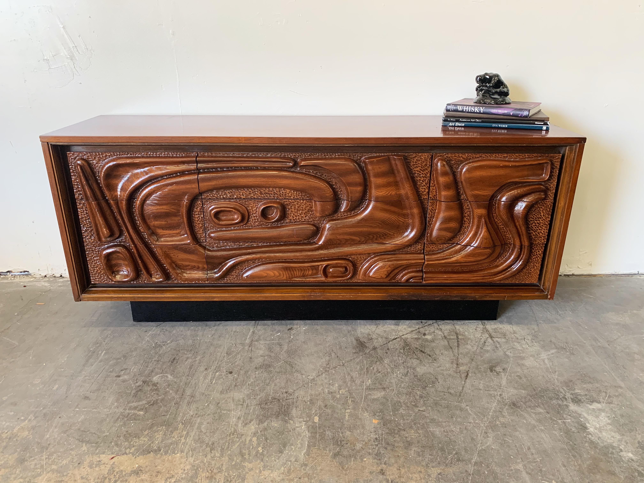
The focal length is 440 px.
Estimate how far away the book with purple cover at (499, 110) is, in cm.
174.1
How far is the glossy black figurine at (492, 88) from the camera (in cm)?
183.5
